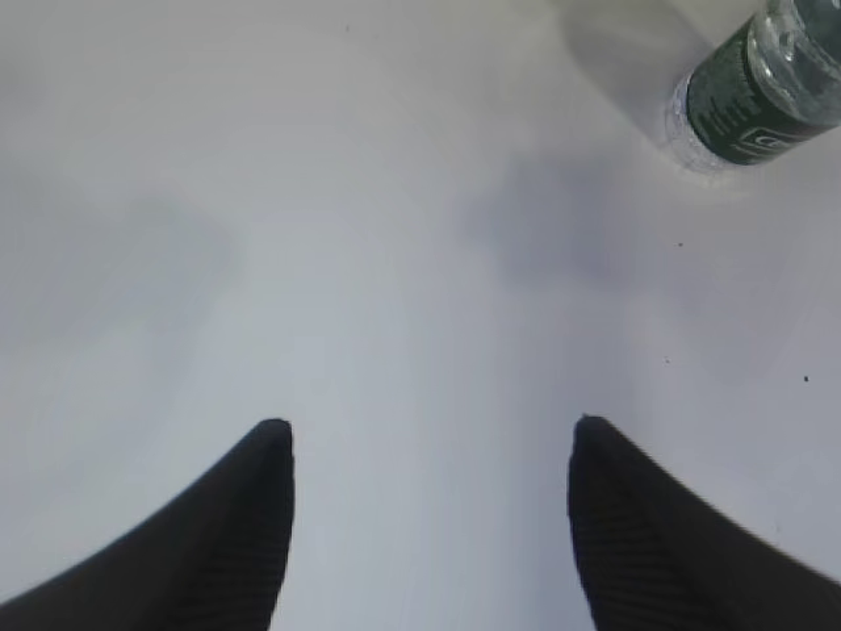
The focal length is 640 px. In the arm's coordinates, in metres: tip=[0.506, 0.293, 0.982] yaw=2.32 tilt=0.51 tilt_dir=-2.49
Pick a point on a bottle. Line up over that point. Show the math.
Bottle: at (764, 95)
Going straight down, the gripper lands at: (403, 413)
Gap right in the image ≈ 0.141 m
Gap up in the image ≈ 0.132 m
Image right, in the arm's axes = (cos(yaw), sin(yaw)) = (cos(2.32), sin(2.32)) = (-0.681, 0.732)
Image up, in the arm's axes = (-sin(yaw), cos(yaw)) = (-0.732, -0.681)
Move = gap right × image right + gap up × image up = 0.141 × (-0.681, 0.732) + 0.132 × (-0.732, -0.681) = (-0.193, 0.013) m
Target = tip + move = (0.506, 0.293) + (-0.193, 0.013) = (0.313, 0.306) m
Length of the move = √((-0.193)² + 0.013²) = 0.193 m
Lined up to begin with (within 0.02 m)? 0.193 ≥ 0.02, so no
